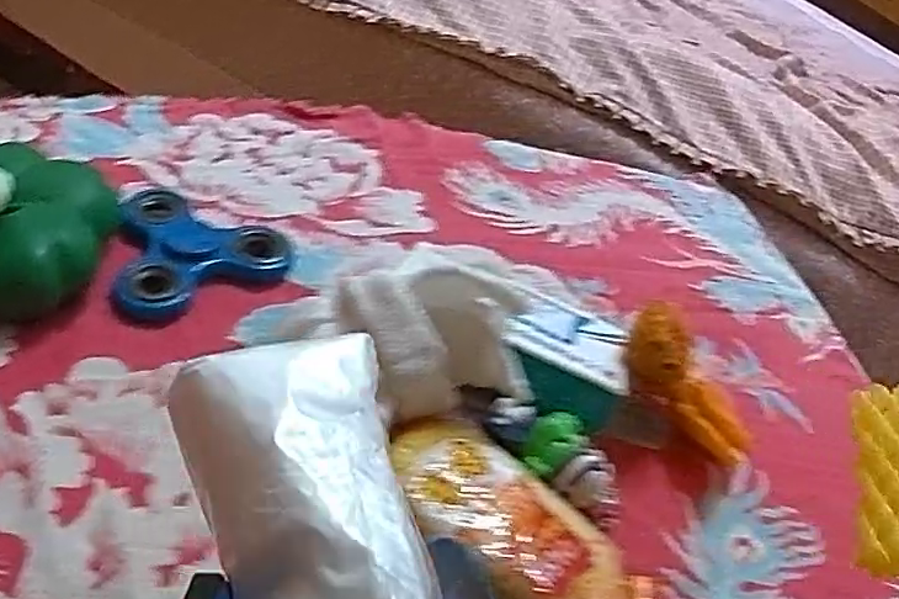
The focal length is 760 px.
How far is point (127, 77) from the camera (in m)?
1.125
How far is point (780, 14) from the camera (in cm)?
135.5
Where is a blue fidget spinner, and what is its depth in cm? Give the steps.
Position in the image: (155, 286)
Endpoints: (142, 255), (287, 271)
Apparent size = sqrt((287 - 142)^2 + (271 - 255)^2) = 146 px
Physical size ≈ 5.4 cm
Distance = focal length * physical size / apparent size = 760 * 5.4 / 146 = 28.1 cm
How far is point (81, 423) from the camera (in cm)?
22.0
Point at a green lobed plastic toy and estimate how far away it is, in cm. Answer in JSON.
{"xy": [11, 264], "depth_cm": 22.8}
